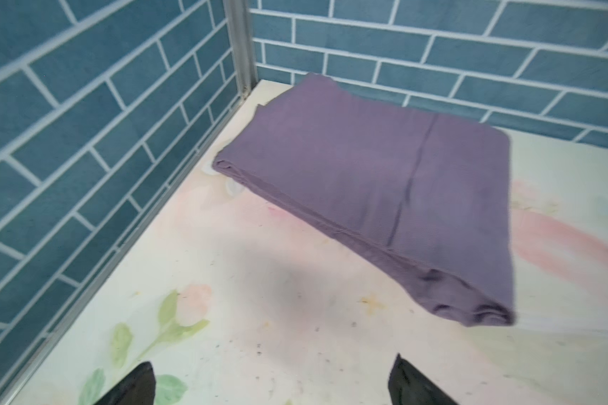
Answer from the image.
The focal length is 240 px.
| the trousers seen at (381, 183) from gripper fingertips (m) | 0.285 |
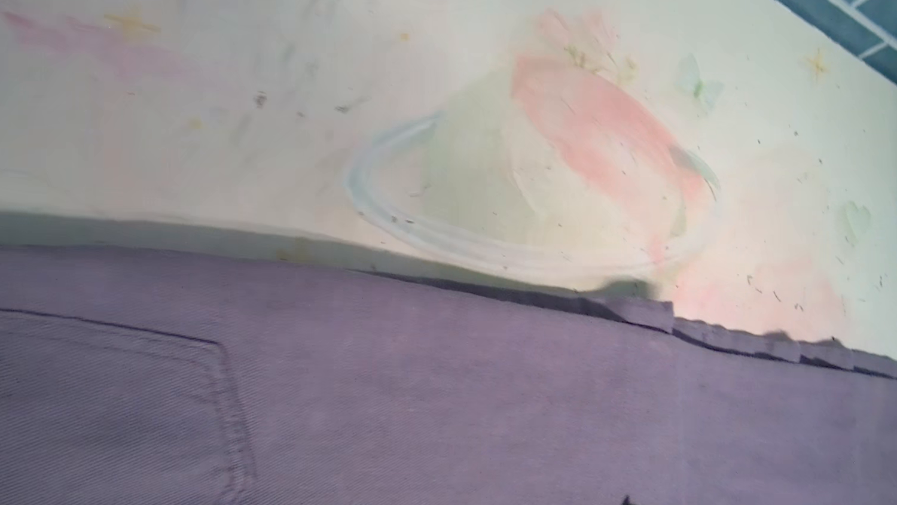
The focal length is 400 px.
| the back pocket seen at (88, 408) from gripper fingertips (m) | 0.200 |
